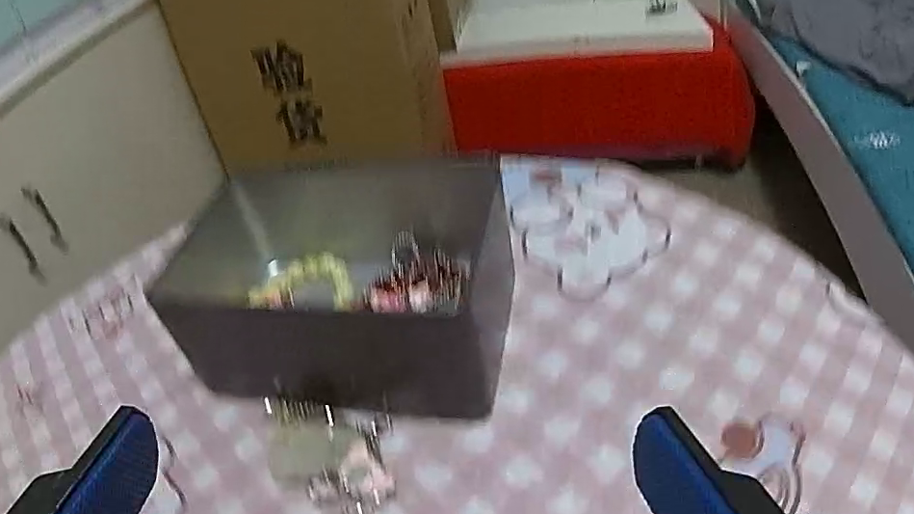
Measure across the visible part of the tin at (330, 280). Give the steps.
Actual size ≈ 11.6 cm
Edge pixels: (322, 408), (338, 163)
Size in the image = √((338 - 322)² + (408 - 163)²) = 246 px
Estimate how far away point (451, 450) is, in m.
0.229
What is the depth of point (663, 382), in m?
0.225
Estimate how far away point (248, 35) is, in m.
1.037
